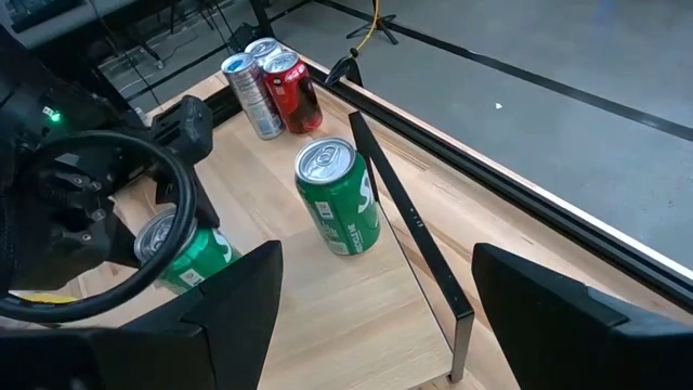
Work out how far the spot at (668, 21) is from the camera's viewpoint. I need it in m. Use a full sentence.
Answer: The distance between the lens and the spot at (668, 21) is 1.935 meters.
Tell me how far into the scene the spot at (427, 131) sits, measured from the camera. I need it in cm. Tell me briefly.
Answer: The spot at (427, 131) sits 52.4 centimeters from the camera.
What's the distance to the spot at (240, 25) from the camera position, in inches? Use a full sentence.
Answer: In this image, the depth of the spot at (240, 25) is roughly 112.0 inches.
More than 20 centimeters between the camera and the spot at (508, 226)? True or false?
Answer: True.
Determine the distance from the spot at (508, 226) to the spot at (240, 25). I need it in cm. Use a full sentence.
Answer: The direct distance between the spot at (508, 226) and the spot at (240, 25) works out to 302.4 centimeters.
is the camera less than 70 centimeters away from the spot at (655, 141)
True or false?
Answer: False.
